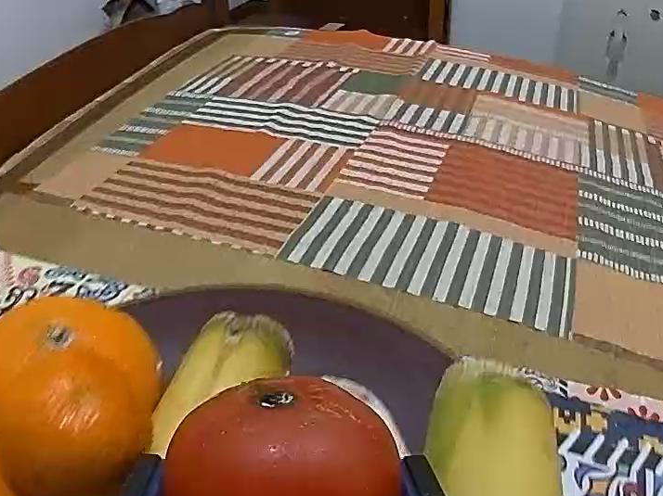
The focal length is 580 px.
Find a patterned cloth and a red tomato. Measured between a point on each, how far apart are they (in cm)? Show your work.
Patterned cloth: pixel (646, 226), depth ≈ 58.9 cm
Red tomato: pixel (285, 473), depth ≈ 9.9 cm
Offset in the image plane ≈ 47.7 cm
Depth offset = 58.9 − 9.9 = 49.0 cm
Distance = √(offset in the image plane² + depth offset²) = √(47.7² + 49.0²) = 68.4 cm
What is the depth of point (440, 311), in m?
0.51
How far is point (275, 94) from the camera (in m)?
0.88
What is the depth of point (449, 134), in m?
0.75
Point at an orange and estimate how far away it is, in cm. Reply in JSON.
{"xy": [63, 376], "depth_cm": 11.9}
